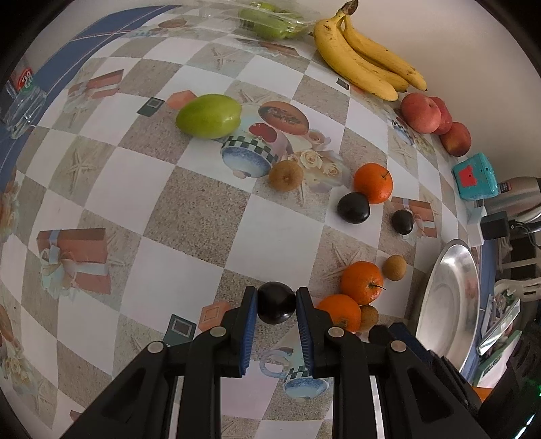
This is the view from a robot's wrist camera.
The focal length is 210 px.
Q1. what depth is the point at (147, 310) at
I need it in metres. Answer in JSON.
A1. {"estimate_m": 0.12}

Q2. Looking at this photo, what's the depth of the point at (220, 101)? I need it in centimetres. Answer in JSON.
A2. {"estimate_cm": 13}

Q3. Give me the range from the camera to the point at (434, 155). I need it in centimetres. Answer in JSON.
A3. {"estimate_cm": 27}

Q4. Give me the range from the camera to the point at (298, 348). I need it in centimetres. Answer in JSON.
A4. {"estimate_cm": 15}

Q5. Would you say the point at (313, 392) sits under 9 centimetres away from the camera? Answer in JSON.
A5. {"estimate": false}

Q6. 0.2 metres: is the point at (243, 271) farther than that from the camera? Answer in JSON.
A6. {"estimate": false}

